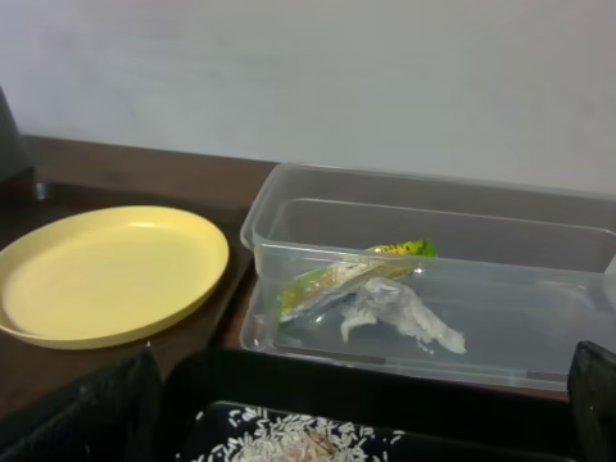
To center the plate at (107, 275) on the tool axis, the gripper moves 21.6 cm to the left and 11.3 cm down.
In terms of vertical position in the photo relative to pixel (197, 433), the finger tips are further up.
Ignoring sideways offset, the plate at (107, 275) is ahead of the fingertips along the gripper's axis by 23.5 cm.
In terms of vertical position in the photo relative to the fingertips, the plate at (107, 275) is further up.
